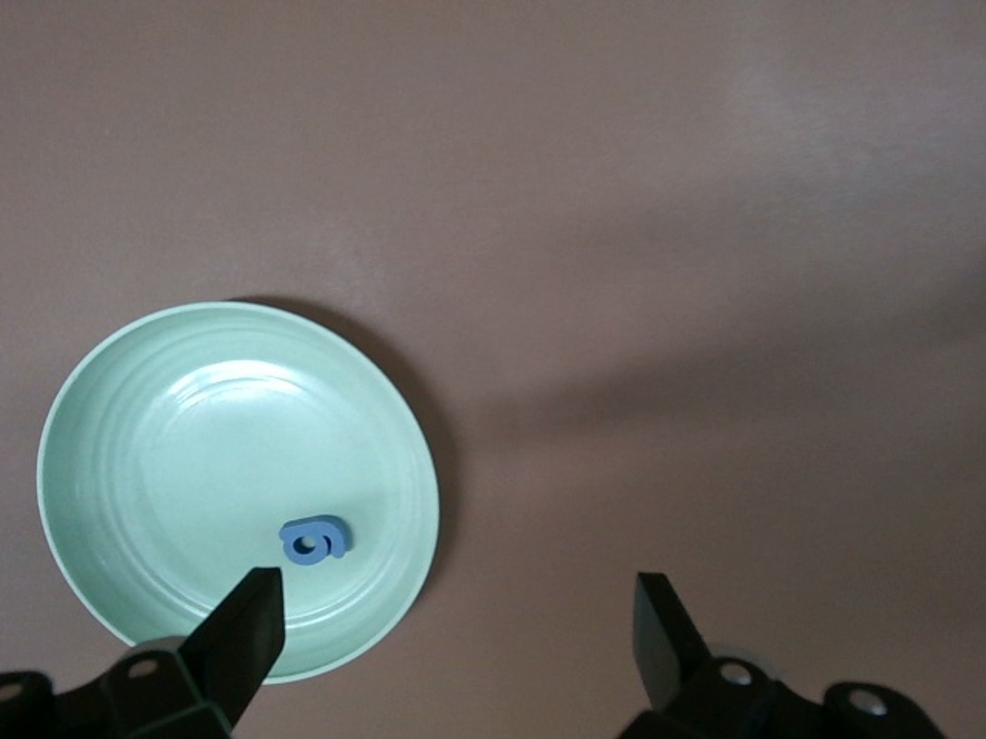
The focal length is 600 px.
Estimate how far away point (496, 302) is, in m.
0.301
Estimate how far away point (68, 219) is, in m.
0.296
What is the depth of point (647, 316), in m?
0.301
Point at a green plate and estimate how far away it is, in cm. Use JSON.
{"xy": [217, 424], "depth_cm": 30.7}
